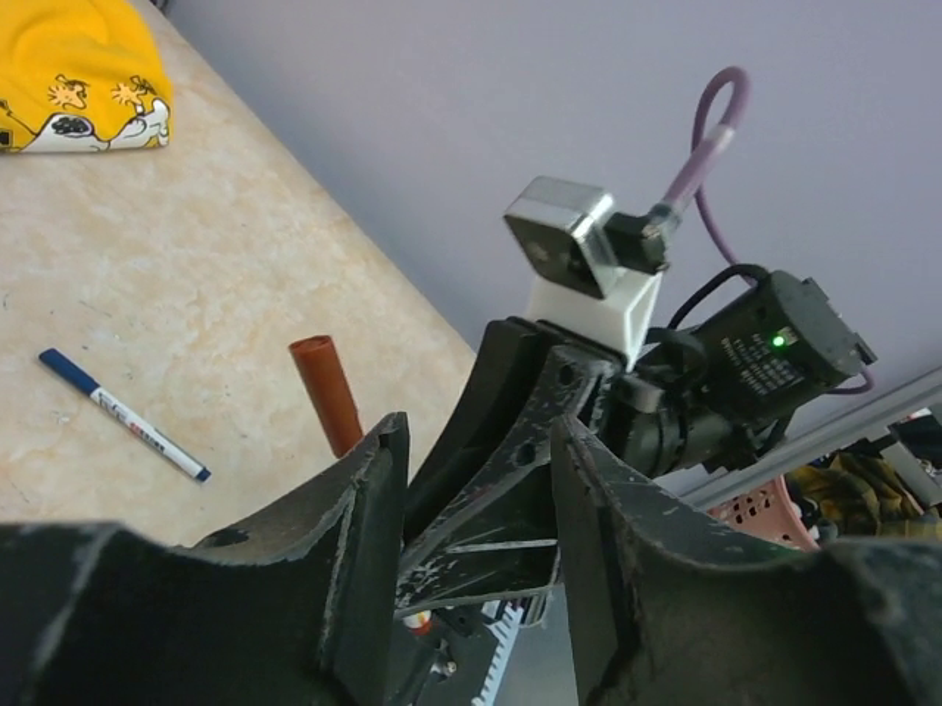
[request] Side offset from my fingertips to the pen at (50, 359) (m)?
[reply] left by 0.301
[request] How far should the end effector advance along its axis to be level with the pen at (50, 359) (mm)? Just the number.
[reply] 168
